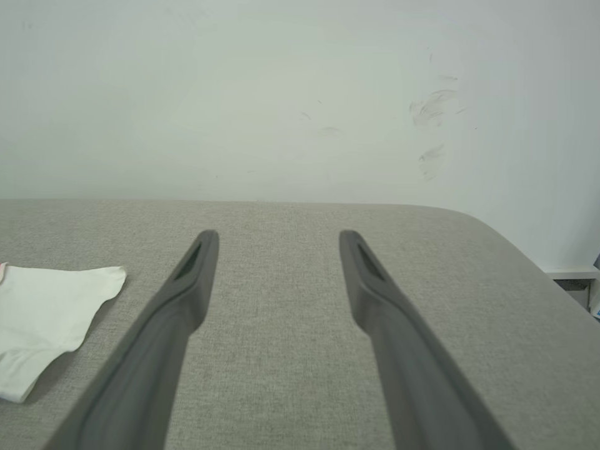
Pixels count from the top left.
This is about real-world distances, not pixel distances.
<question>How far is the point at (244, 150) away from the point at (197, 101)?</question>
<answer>5.0 inches</answer>
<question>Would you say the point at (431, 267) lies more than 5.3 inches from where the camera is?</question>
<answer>yes</answer>
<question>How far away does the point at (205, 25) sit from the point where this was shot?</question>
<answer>I'd say 19.6 inches.</answer>
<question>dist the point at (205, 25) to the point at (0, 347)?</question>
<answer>Straight line: 20.8 inches.</answer>
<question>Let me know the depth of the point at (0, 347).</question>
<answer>Roughly 7.7 inches.</answer>
